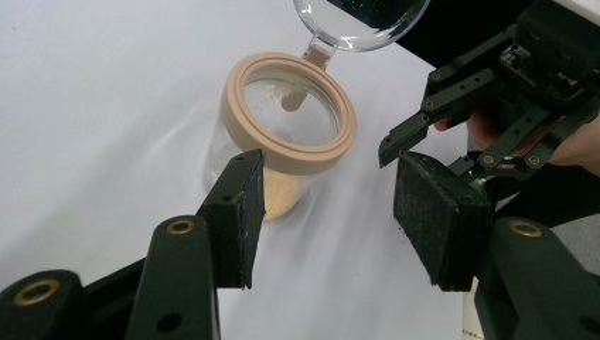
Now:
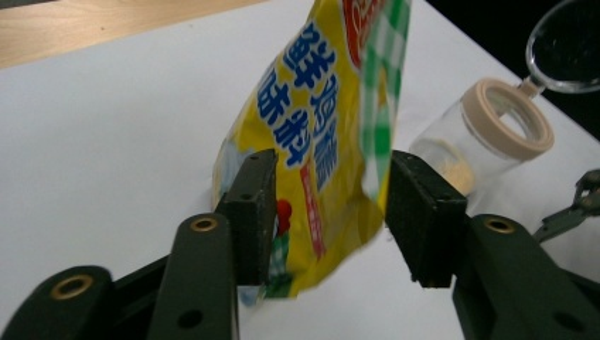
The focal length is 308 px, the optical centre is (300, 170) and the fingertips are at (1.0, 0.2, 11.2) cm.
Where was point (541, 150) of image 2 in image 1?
[337, 155]
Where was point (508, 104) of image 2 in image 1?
[301, 82]
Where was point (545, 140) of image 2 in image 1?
[343, 135]
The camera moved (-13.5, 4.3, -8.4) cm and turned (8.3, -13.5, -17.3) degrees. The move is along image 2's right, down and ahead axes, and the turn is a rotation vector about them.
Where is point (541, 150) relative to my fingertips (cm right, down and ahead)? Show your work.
In image 1: (337, 155)
Lens distortion: small
Corrected for the turn = (337, 155) rotated by (-8.3, 13.5, 17.3) degrees = (410, 224)
Shift in x = 410 − 541 = -131 px
Pixels from centre = 410 − 300 = 110 px
Depth = (focal length × move right − pixels from centre × move ahead) ÷ shift = (308 × (-13.5) − 110 × (-8.4)) ÷ (-131) = (-4158 − (-924)) ÷ (-131) = -3234 ÷ (-131) = 24.7 cm
Right of the camera ≈ 19.6 cm
Down from the camera ≈ -1.6 cm
Offset = (right, down, depth) − fingertips = (19.6, -1.6, 24.7) − (1.0, 0.2, 11.2) = (18.6, -1.8, 13.5) cm
Between the fingers? no
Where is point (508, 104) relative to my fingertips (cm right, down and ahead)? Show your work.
In image 1: (301, 82)
Lens distortion: small
Corrected for the turn = (301, 82) rotated by (-8.3, 13.5, 17.3) degrees = (393, 141)
Shift in x = 393 − 508 = -115 px
Pixels from centre = 393 − 300 = 93 px
Depth = (focal length × move right − pixels from centre × move ahead) ÷ shift = (308 × (-13.5) − 93 × (-8.4)) ÷ (-115) = (-4158 − (-781.2)) ÷ (-115) = -3376.8 ÷ (-115) = 29.4 cm
Right of the camera ≈ 20.1 cm
Down from the camera ≈ -6.4 cm
Offset = (right, down, depth) − fingertips = (20.1, -6.4, 29.4) − (1.0, 0.2, 11.2) = (19.1, -6.6, 18.2) cm
Between the fingers? no
